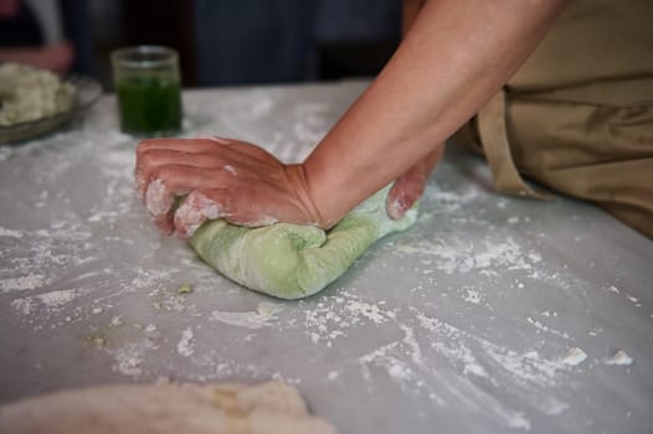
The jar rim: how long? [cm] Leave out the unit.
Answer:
7.7
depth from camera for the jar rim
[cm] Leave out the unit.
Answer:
124.3
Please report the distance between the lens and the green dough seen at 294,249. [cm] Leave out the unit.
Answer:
87.7
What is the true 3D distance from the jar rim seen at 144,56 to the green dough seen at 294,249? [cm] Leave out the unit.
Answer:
46.8
